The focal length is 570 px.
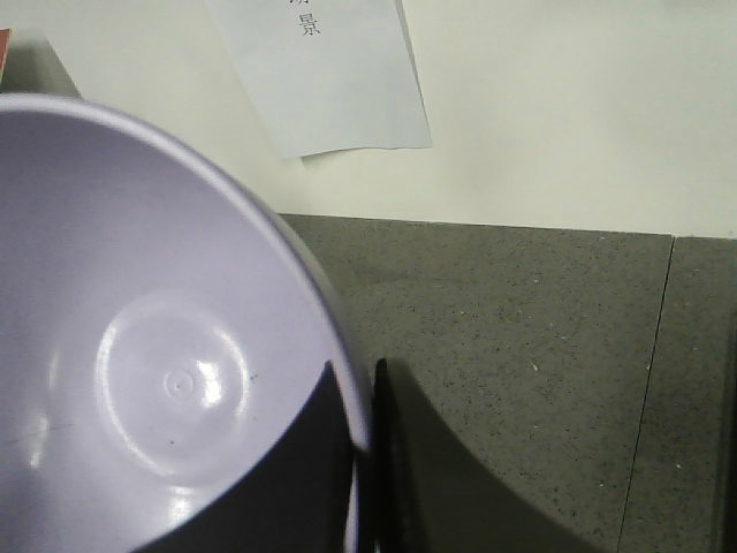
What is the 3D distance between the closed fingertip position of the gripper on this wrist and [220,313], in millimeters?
51

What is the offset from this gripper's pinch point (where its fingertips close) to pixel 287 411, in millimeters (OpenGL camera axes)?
(-20, -9, -22)

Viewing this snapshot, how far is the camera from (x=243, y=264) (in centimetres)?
13.7

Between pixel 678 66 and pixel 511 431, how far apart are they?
334 mm

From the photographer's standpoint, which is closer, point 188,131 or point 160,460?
point 160,460

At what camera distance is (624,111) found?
51.6 centimetres

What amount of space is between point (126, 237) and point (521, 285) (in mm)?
504

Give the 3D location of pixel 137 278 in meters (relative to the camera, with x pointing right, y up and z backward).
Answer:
(-0.061, -0.005, -0.152)

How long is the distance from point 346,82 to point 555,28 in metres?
0.222

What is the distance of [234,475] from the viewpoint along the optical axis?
150 millimetres

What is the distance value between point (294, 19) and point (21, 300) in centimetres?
50.0

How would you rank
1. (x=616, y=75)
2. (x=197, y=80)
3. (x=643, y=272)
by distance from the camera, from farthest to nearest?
(x=197, y=80) > (x=643, y=272) > (x=616, y=75)

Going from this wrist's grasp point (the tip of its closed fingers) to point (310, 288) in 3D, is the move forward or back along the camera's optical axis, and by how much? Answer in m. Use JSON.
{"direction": "back", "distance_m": 0.018}

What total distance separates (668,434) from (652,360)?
0.234ft

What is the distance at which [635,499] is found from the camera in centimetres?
40.8

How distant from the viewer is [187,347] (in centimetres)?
15.5

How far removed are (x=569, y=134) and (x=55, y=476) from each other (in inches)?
20.60

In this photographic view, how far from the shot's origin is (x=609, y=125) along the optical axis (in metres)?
0.532

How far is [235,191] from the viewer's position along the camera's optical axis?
4.17 inches

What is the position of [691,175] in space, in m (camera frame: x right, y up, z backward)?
(0.303, 0.077, -0.531)

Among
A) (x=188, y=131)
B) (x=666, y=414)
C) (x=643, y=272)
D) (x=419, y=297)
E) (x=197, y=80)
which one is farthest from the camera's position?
(x=188, y=131)

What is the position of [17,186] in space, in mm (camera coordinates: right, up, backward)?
(-80, 17, -131)

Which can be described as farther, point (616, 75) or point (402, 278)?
point (402, 278)

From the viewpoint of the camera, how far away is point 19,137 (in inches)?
4.70

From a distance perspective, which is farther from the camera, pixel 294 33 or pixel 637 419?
pixel 294 33

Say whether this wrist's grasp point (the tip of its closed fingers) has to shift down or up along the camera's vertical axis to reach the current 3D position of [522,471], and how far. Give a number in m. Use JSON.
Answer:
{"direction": "down", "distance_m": 0.139}

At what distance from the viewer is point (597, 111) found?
0.527 m
